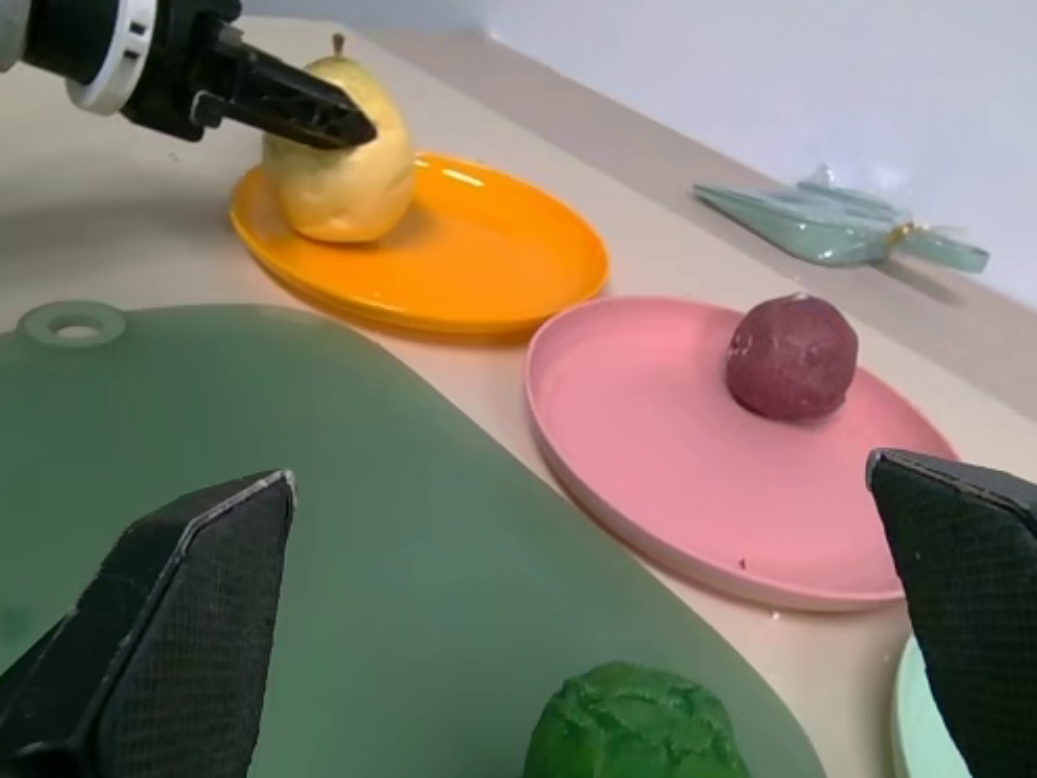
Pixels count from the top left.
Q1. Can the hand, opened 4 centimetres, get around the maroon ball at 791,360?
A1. No.

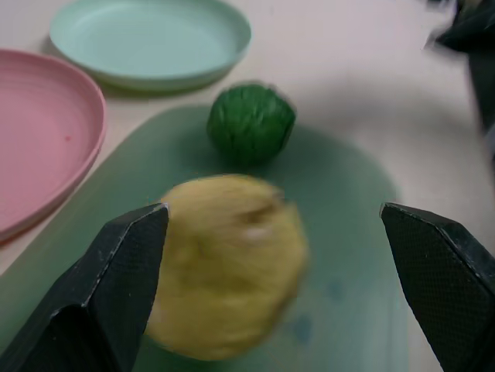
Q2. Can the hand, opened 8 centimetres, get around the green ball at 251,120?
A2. Yes.

